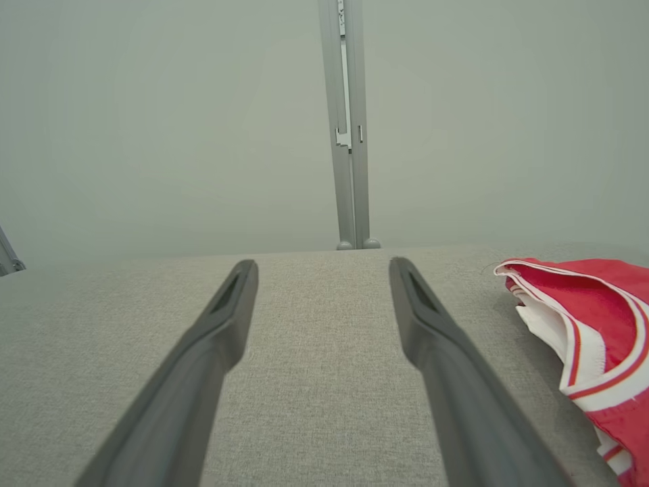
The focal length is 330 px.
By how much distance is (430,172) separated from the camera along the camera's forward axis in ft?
2.354

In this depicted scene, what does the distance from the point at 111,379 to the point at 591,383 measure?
36.8 centimetres

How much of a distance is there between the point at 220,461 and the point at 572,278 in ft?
1.027

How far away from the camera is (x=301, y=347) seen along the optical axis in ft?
1.000

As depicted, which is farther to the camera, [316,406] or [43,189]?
[43,189]

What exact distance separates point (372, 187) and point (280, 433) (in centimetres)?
58.9

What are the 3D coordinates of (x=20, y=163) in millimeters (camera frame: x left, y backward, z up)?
(774, -791, 205)

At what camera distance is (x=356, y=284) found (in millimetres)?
395

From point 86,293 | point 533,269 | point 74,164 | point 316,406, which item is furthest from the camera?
point 74,164

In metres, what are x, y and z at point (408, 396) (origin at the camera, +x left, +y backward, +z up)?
(-0.063, -0.253, -0.115)

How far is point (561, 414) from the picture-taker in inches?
9.13

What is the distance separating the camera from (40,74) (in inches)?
27.14

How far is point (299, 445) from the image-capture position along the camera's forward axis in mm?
227

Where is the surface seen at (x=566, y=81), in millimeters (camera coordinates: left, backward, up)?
(-451, -618, 302)

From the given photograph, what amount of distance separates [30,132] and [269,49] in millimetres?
625

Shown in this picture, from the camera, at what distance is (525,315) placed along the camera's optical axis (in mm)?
276

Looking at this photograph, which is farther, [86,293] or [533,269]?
[86,293]

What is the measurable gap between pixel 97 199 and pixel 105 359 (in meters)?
0.663

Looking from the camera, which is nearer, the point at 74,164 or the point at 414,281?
the point at 414,281

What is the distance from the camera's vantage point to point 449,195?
2.411 ft

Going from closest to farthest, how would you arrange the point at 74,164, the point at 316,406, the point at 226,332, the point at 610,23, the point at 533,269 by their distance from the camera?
the point at 226,332, the point at 316,406, the point at 533,269, the point at 610,23, the point at 74,164

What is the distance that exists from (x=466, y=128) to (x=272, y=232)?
18.84 inches

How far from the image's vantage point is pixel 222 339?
81 millimetres
